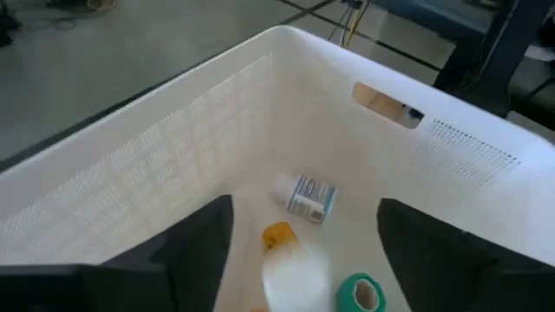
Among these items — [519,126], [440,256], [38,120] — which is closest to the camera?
[440,256]

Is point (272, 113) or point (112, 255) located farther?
point (272, 113)

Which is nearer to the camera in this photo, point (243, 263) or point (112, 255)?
point (112, 255)

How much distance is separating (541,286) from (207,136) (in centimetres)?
28.5

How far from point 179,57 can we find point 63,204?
7.331ft

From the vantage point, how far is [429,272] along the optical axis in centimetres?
7.4

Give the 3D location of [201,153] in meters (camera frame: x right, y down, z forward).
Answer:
(-0.085, -0.005, 0.305)

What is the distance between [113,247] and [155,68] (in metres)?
2.09

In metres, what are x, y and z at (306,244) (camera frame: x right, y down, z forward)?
(0.035, 0.115, 0.373)

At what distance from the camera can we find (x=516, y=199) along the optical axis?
0.814 ft

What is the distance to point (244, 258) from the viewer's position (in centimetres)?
34.8

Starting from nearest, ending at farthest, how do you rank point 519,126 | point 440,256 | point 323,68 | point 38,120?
point 440,256 → point 519,126 → point 323,68 → point 38,120

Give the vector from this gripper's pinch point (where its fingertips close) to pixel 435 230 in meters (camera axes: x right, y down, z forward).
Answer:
(0.032, 0.000, -0.035)

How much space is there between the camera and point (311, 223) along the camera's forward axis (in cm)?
39.4

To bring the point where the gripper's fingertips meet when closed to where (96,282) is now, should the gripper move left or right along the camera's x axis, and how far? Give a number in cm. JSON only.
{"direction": "left", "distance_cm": 3.5}

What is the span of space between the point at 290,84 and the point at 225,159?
5.03 inches

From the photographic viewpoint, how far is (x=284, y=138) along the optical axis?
1.438ft

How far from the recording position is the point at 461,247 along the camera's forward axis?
0.07 m

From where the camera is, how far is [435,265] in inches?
2.81

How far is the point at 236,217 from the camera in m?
0.37

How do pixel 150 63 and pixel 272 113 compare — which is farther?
pixel 150 63

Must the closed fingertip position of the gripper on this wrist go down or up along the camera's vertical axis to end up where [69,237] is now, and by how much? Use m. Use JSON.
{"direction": "down", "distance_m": 0.039}

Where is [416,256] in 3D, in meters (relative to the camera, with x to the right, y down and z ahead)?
(0.039, 0.028, 0.080)

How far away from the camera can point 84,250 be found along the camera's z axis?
222mm

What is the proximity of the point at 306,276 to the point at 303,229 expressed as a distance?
6.4cm

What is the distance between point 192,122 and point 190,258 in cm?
21.8

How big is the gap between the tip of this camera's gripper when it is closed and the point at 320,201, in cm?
28.3
